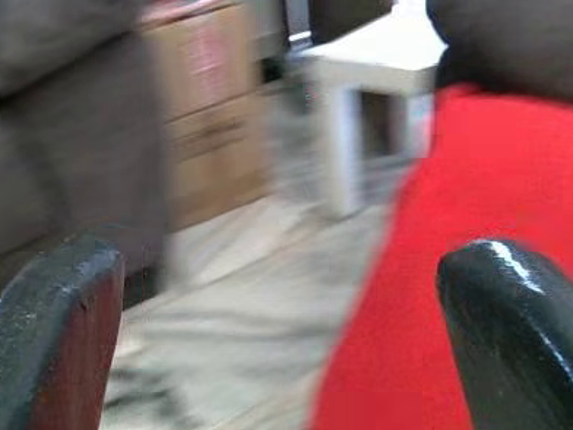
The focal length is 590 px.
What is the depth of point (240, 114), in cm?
119.4
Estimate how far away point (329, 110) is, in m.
1.060
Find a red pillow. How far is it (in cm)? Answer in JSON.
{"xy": [554, 202], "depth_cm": 39.6}
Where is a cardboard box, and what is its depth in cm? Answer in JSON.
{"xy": [203, 56], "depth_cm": 111.0}
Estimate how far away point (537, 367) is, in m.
0.070
